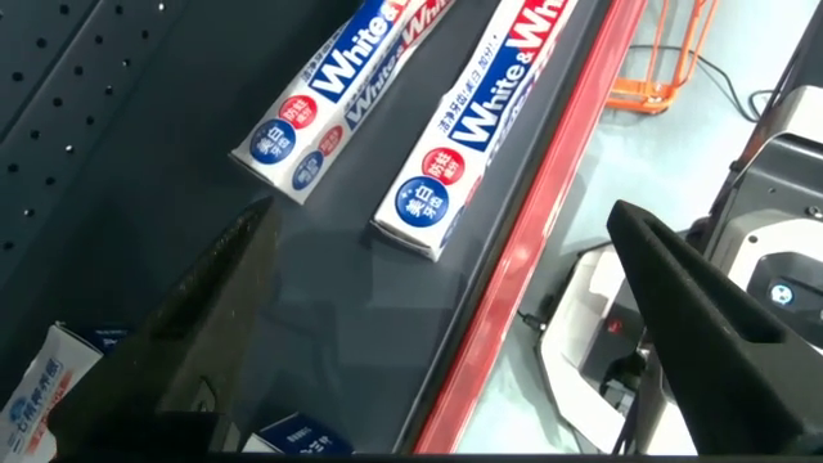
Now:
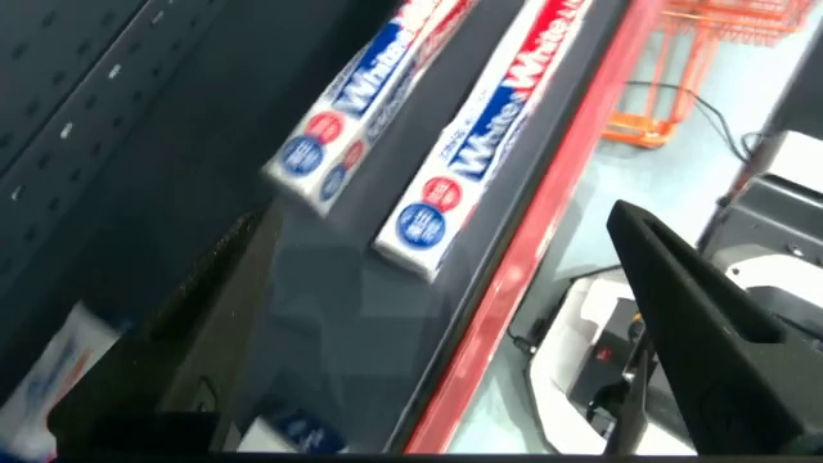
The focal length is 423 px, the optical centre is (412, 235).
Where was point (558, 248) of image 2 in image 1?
[564, 222]
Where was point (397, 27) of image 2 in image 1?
[382, 1]
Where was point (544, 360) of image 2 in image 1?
[555, 336]
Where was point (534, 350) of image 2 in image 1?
[544, 327]
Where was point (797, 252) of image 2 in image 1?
[819, 215]
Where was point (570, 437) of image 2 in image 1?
[584, 412]
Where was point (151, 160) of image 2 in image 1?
[130, 157]
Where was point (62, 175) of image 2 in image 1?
[37, 179]
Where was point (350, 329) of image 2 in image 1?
[351, 324]
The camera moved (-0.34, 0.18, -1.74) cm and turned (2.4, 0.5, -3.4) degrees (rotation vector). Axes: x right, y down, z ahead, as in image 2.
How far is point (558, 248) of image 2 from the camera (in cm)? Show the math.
Same point in image 1: (564, 222)
Lens distortion: small
Corrected for the turn = (564, 222) rotated by (-2.4, -0.5, 3.4) degrees = (560, 249)
Shift in x = 560 - 558 = 2 px, too small to triangulate
Depth ≈ 108.9 cm
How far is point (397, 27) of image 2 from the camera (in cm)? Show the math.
Same point in image 1: (382, 1)
Lens distortion: small
Corrected for the turn = (382, 1) rotated by (-2.4, -0.5, 3.4) degrees = (392, 22)
Shift in x = 392 - 397 = -5 px, too small to triangulate
Depth ≈ 27.6 cm
